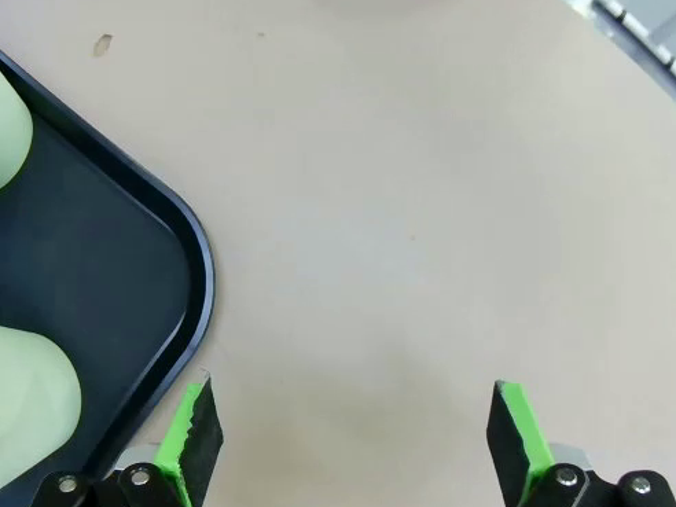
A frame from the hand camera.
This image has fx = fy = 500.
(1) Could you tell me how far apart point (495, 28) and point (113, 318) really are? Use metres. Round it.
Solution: Looks like 0.29 m.
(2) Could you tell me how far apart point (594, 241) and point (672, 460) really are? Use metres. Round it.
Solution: Looks like 0.16 m.
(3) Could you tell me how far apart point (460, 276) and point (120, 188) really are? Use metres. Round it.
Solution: Looks like 0.19 m.
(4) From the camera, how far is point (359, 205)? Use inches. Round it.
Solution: About 10 in.
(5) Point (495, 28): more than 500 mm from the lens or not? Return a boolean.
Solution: false
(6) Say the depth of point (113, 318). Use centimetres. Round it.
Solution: Estimated at 24 cm.
